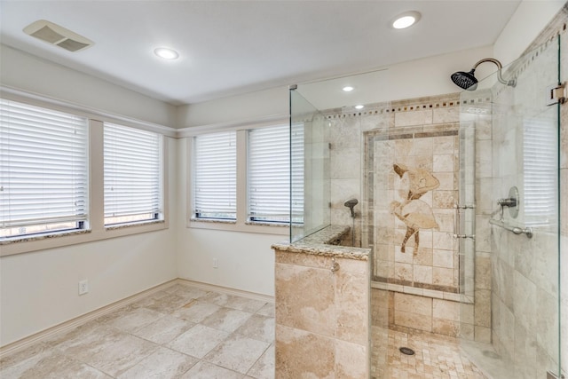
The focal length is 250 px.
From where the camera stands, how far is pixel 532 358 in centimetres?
140

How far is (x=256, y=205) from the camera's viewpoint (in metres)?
3.03

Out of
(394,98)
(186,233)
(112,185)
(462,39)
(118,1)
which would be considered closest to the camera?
(118,1)

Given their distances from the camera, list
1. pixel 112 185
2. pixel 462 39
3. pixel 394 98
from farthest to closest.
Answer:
pixel 112 185
pixel 394 98
pixel 462 39

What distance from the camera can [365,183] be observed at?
2.14 metres

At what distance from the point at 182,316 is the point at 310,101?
2.45 m

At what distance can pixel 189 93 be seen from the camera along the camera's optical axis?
10.0 feet

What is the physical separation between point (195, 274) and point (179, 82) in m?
2.42

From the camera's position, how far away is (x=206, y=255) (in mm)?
3307

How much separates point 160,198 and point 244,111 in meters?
1.61

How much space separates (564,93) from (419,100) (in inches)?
43.5

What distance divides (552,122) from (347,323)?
58.0 inches

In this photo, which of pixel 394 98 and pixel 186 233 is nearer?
pixel 394 98

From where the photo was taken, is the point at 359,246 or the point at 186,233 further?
the point at 186,233

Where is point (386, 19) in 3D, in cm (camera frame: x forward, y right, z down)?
(169, 70, -116)

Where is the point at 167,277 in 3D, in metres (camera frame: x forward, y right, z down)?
(3.35, -1.58, 1.19)

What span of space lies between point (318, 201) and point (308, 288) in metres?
0.85

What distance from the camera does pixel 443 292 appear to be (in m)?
2.16

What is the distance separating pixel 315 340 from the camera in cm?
148

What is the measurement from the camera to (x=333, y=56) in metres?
2.17

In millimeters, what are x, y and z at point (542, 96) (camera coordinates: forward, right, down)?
(1306, 1360, -490)

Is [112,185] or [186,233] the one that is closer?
[112,185]

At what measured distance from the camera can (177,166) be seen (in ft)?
11.5
